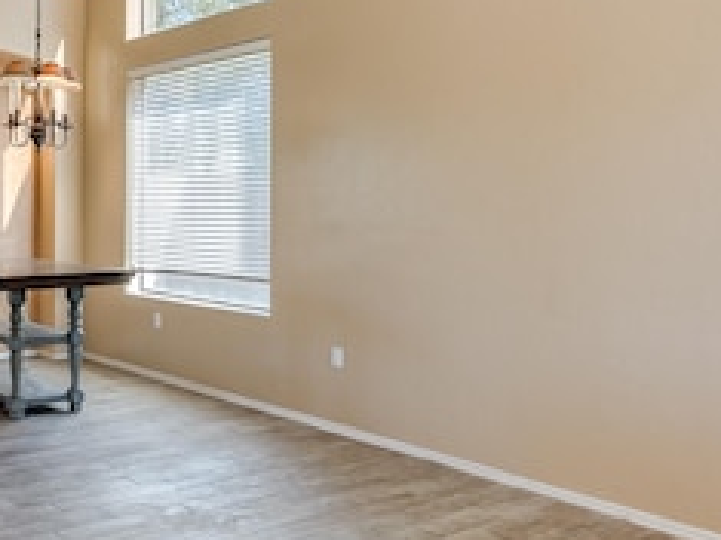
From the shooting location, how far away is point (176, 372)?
21.6 feet

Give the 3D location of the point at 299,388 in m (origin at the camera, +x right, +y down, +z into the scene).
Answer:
(-0.41, 0.70, 5.65)

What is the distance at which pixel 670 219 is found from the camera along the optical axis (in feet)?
13.1

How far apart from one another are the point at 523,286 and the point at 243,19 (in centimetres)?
266

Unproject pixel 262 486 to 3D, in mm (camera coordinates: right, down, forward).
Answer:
(-491, 1005, 4427)

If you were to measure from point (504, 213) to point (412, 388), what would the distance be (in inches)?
42.8

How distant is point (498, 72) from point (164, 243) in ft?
10.5

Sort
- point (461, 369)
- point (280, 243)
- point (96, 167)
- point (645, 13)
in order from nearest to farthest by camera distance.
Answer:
1. point (645, 13)
2. point (461, 369)
3. point (280, 243)
4. point (96, 167)

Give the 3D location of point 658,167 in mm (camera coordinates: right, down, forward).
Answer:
(1183, -440, 3998)

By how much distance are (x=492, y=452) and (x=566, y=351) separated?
673mm

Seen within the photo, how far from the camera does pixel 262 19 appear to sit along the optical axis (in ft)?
18.8

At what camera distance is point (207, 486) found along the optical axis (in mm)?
4383

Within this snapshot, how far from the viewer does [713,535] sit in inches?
156

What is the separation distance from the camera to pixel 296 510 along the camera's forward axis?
13.5ft

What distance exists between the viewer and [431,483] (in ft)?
15.0

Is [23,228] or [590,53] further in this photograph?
[23,228]

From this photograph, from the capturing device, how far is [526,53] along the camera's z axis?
14.3 feet

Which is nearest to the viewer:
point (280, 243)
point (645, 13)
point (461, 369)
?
point (645, 13)

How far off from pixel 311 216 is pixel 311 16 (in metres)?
1.19

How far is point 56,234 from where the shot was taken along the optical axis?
735 centimetres

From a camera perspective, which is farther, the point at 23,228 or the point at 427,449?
the point at 23,228

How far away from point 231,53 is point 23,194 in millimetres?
2673

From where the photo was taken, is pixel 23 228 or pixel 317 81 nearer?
pixel 317 81
